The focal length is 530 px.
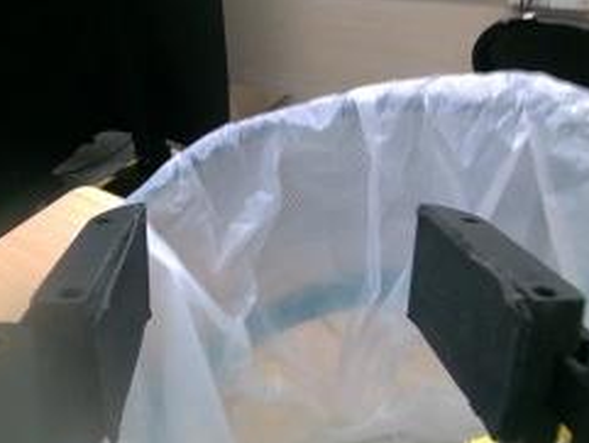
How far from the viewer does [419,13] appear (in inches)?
58.99

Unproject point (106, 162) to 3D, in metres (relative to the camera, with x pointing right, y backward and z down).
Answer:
(-0.719, -1.958, -0.224)

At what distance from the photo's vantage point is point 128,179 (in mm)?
1908

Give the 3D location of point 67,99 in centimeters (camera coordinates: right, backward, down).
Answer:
(-77.1, -171.8, -41.5)

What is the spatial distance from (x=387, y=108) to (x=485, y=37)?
28.99 inches

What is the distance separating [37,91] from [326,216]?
1.613 meters

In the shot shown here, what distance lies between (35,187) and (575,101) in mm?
1780

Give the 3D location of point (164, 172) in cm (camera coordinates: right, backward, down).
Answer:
(-5.5, -21.8, -2.1)

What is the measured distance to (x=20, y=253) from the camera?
0.603 metres

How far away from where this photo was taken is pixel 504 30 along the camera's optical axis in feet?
2.805

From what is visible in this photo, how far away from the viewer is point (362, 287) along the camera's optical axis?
0.304m

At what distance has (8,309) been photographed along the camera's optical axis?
53.3cm

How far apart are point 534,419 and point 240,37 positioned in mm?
1955

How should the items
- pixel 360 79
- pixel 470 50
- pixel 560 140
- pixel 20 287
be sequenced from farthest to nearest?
pixel 360 79 > pixel 470 50 > pixel 20 287 > pixel 560 140

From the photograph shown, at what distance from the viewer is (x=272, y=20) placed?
177.8 centimetres

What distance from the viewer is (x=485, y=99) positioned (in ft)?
0.798

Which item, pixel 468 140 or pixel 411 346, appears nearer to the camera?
pixel 468 140

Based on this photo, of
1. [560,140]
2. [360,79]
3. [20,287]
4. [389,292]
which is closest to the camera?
[560,140]

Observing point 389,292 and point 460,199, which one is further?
point 389,292

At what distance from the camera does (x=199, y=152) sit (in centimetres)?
22.9

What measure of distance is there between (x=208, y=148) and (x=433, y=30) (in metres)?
1.433

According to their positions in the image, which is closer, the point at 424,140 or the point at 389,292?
the point at 424,140

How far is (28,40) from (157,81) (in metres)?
0.405
